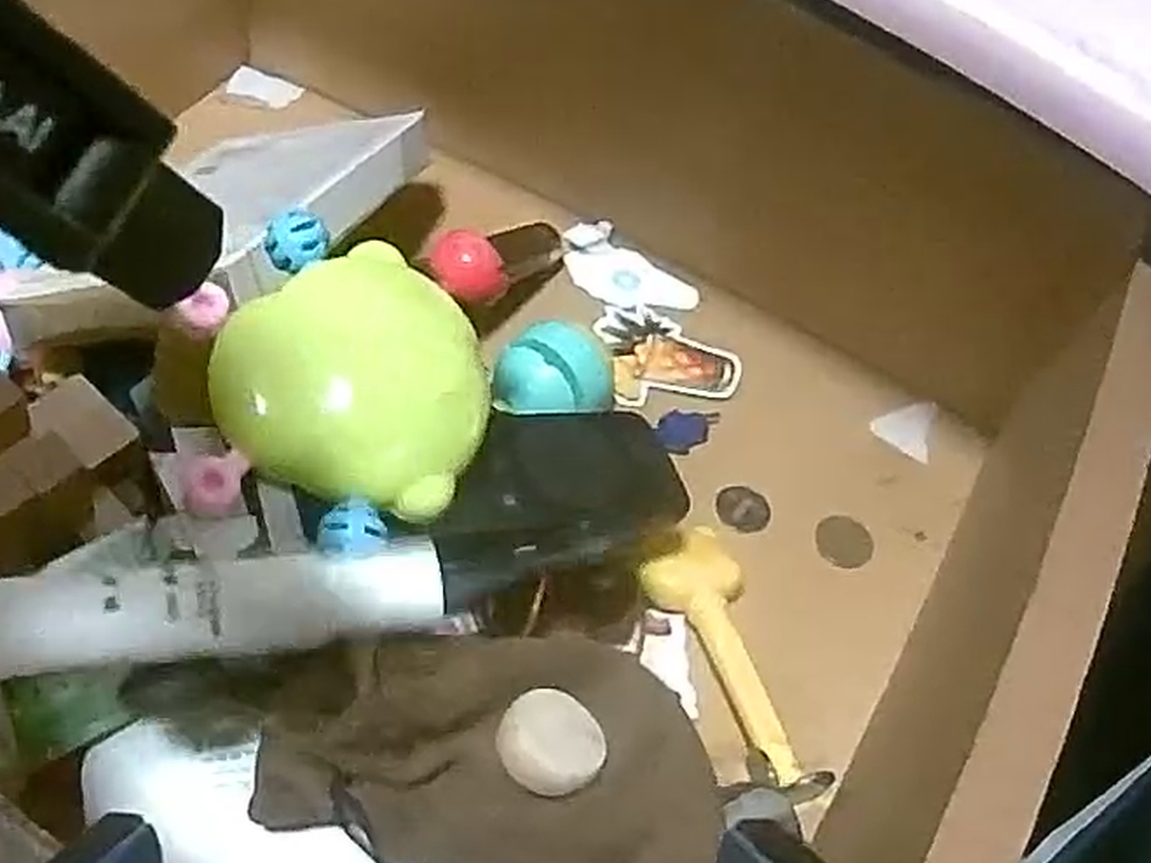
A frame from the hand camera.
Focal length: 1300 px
Determine the physical width of the glossy lime-green toy. Use a full sentence.

The span of the glossy lime-green toy from edge to edge is 6.6 cm.

please estimate depth for the tan drawer
Use a full sentence.

The camera depth at the tan drawer is 41.5 cm.

Checking: how far is the glossy lime-green toy from my camera right now? Use a full sentence.

The distance from the camera to the glossy lime-green toy is 29.7 cm.

How far off is the glossy lime-green toy at [353, 377] from the tan drawer at [876, 227]? Use a full sentence.

The 3D distance between the tan drawer at [876, 227] and the glossy lime-green toy at [353, 377] comes to 21.6 cm.

